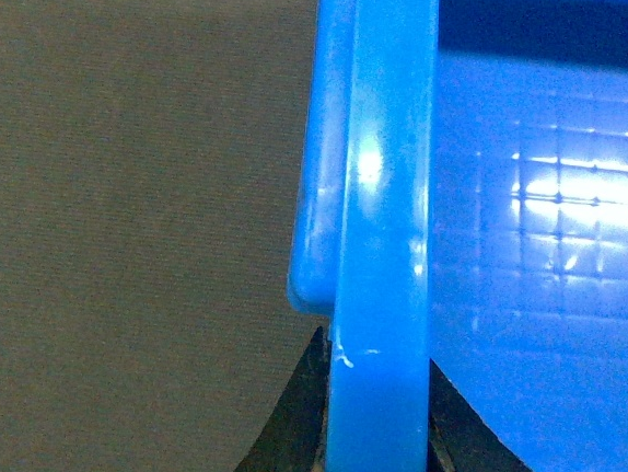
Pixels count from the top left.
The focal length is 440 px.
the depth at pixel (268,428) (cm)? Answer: around 7.2 centimeters
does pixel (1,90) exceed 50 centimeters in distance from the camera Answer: no
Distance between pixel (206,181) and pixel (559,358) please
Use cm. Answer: around 20.9 centimeters
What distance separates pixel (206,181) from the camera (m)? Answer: around 0.249 meters
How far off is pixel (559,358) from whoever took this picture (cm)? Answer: around 22.4 centimeters
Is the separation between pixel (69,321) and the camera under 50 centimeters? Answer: yes
